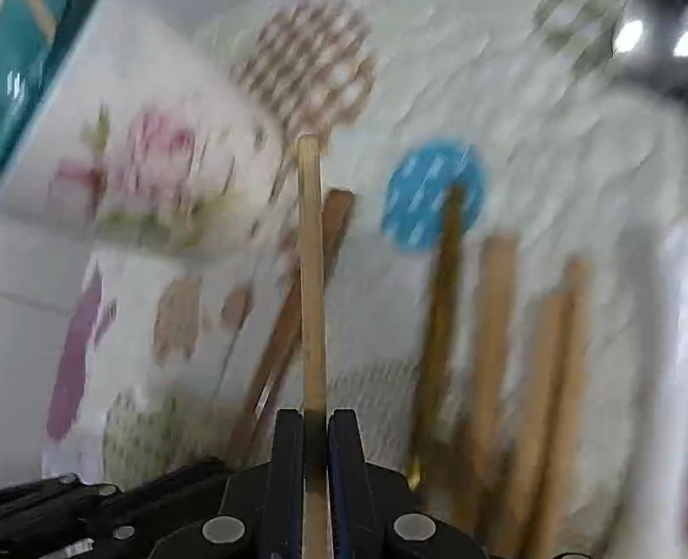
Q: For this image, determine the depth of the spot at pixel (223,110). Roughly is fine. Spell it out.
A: nine inches
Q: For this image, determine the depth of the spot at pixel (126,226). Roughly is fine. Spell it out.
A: nine inches
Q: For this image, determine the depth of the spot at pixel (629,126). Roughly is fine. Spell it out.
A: five inches
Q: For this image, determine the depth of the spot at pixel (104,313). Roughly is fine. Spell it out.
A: twelve inches
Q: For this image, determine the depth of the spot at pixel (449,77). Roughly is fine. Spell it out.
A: seven inches
